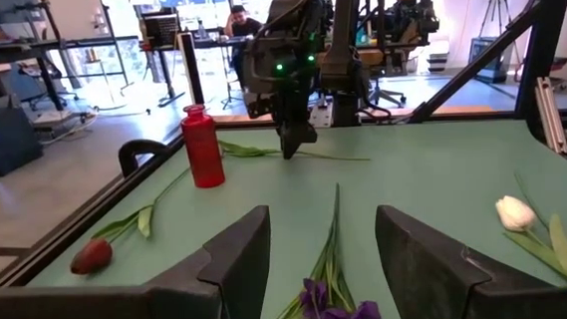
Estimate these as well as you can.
> Which is closest to the camera between the spot at pixel <485, 17> and the spot at pixel <432, 210>?
The spot at pixel <432, 210>.
> Depth-wise, the spot at pixel <462, 168> or the spot at pixel <22, 72>: which comes first?
The spot at pixel <462, 168>.
> Identify whichever of the spot at pixel <5, 128> and the spot at pixel <527, 184> lies farther from the camera.
The spot at pixel <5, 128>.
